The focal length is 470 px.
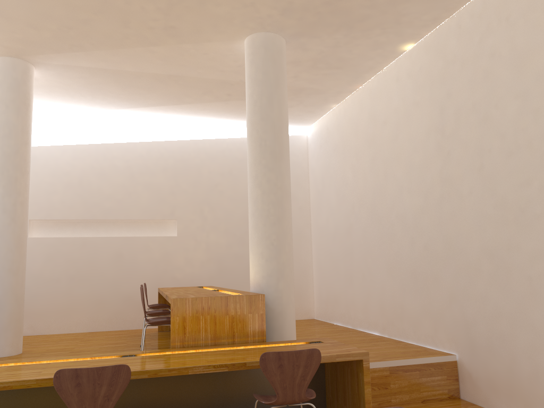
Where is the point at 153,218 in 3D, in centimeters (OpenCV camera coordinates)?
(-184, 22, 730)

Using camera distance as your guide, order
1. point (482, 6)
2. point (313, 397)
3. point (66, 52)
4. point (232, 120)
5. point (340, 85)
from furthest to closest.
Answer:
point (232, 120) → point (340, 85) → point (66, 52) → point (482, 6) → point (313, 397)

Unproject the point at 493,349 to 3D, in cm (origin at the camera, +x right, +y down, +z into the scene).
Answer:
(179, 118, 382)

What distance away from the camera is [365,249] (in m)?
6.03

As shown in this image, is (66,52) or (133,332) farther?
(133,332)

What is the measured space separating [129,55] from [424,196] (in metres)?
3.53

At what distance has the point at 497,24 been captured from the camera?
381 cm

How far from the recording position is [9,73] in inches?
207

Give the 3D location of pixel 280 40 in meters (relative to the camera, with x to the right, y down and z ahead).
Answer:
(0.08, -1.66, 4.77)

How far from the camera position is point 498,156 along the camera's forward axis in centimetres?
378

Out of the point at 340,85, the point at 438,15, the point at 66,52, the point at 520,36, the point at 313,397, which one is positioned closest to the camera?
the point at 313,397

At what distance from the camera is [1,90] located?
5.23 metres

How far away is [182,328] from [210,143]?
451 cm

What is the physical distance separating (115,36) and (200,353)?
131 inches

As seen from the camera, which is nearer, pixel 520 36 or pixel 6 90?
pixel 520 36

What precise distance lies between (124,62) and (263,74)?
1.83m

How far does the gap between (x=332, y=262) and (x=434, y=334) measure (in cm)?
260

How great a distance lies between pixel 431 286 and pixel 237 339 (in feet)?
6.76

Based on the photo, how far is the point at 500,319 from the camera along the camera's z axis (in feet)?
12.3

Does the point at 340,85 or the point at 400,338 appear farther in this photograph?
the point at 340,85

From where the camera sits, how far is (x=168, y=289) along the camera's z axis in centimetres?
576

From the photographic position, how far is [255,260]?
4.45m

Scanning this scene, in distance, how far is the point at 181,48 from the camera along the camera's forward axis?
505cm
